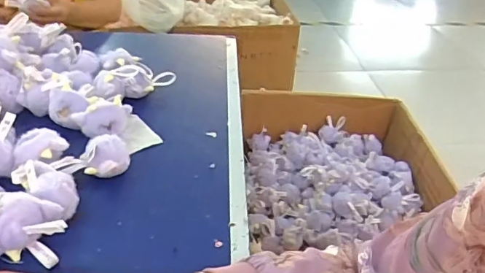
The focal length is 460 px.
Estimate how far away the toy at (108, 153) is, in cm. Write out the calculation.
Edges: (80, 156), (130, 156)
Physical span ≈ 6.0 cm
Span in pixels = 130 - 80 = 50 px
Depth = focal length × physical span / span in pixels = 460 × 6.0 / 50 = 55.2 cm
